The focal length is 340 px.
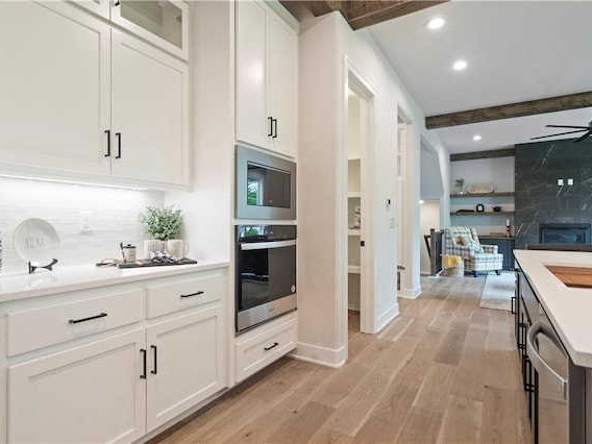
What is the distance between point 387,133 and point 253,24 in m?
2.04

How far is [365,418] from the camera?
1.93 meters

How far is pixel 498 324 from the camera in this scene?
12.3ft

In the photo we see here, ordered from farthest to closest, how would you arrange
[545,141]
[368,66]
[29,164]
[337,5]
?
[545,141]
[368,66]
[337,5]
[29,164]

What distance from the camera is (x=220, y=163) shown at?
6.82 feet

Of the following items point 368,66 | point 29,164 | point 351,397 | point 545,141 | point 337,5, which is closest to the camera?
point 29,164

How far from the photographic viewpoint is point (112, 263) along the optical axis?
6.25 feet

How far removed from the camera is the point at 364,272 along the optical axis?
3380 mm

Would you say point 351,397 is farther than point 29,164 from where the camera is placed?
Yes

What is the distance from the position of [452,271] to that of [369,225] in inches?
185

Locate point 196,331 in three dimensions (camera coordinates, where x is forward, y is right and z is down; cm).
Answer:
(184, -54, 59)

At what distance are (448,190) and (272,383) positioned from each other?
8125mm

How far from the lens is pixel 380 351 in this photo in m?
2.94

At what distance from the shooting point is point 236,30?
2.09 m

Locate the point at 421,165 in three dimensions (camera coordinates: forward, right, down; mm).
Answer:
(7176, 2612, -1183)

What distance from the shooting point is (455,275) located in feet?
23.2

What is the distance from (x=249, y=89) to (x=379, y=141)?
181cm

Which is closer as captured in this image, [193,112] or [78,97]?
[78,97]

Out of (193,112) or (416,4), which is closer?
(193,112)

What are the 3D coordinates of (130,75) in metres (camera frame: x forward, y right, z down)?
(1.86, -0.91, -0.80)

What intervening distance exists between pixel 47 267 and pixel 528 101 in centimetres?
632

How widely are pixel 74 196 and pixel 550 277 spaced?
7.73 ft

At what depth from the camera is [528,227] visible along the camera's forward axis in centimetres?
810
